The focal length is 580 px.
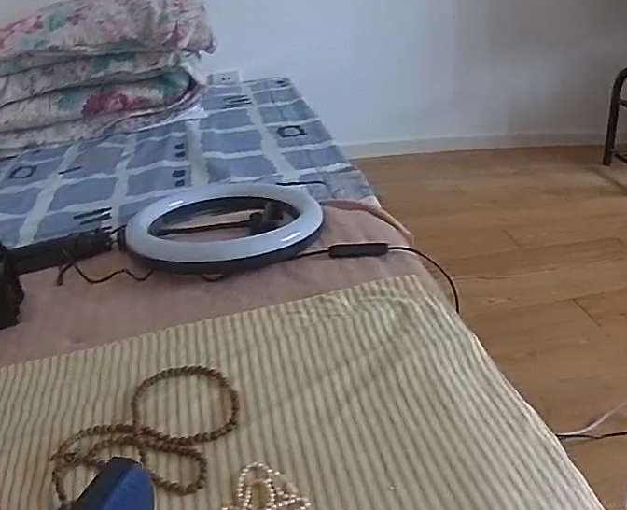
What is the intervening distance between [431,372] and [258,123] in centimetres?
92.2

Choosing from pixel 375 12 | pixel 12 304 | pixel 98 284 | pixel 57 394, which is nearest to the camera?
pixel 57 394

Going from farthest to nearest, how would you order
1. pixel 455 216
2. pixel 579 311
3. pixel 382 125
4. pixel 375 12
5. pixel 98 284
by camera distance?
pixel 382 125
pixel 375 12
pixel 455 216
pixel 579 311
pixel 98 284

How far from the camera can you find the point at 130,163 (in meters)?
1.076

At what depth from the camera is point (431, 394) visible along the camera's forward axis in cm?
45.2

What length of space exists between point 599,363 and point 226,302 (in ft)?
2.367

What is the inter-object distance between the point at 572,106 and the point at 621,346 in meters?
1.314

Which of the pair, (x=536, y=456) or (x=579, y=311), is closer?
(x=536, y=456)

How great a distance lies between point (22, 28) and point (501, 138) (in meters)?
1.626

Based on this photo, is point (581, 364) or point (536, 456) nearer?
point (536, 456)

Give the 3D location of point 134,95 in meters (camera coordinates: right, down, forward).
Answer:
(-0.418, -0.368, 1.254)

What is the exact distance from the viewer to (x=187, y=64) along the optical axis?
124.3 cm

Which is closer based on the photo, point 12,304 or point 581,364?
point 12,304

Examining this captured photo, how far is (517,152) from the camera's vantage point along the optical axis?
6.475 feet

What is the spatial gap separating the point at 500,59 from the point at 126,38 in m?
1.293

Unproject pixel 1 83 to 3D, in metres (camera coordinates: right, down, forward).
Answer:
(-0.729, -0.401, 1.151)

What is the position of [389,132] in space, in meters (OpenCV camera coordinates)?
(0.254, -0.422, 1.932)

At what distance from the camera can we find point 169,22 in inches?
45.75

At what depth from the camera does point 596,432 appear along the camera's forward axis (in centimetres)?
80.5

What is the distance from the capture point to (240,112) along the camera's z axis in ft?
4.552

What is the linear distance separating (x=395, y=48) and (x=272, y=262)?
136.4 centimetres

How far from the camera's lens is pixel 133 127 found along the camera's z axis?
1.277 m

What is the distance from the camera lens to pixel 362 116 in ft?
6.196
